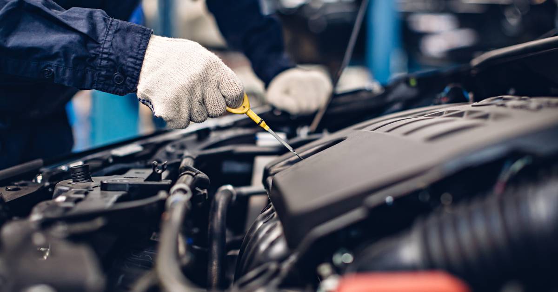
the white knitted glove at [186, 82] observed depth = 622 mm
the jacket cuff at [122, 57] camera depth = 624 mm
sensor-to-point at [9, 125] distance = 758 mm
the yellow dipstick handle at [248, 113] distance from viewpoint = 715 mm
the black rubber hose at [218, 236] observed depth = 556 mm
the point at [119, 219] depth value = 464 mm
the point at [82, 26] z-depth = 609 mm
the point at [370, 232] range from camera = 434 mm
